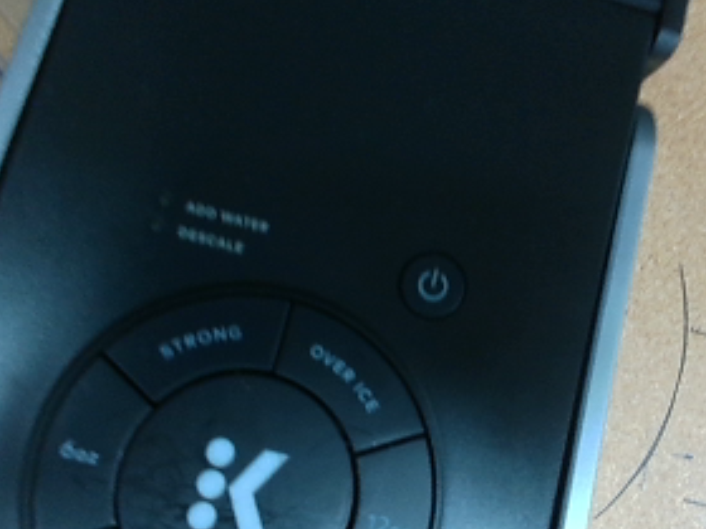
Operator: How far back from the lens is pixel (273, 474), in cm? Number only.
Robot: 13.0
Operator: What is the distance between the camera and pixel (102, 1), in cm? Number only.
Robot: 14.3
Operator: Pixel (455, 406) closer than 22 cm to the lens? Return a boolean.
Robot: true
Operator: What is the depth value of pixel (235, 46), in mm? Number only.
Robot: 144
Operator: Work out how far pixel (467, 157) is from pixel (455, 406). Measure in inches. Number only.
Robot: 1.8
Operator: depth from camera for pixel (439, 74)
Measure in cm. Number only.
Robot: 14.6
